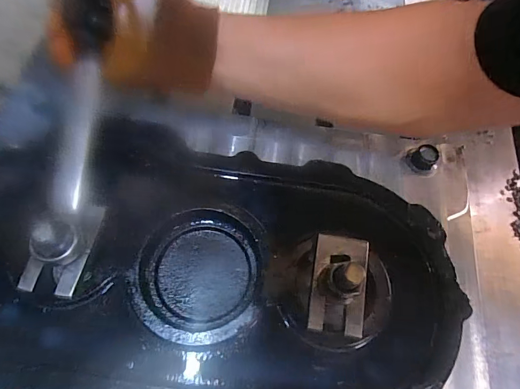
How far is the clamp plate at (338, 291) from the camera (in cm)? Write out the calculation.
Edges: (354, 238), (344, 335)
True size ≈ 7.4 cm
Apparent size = √((354 − 344)² + (335 − 238)²) = 98 px
Focal length ≈ 360 px
Depth = focal length × true size ÷ apparent size = 360 × 7.4 ÷ 98 = 27.2 cm
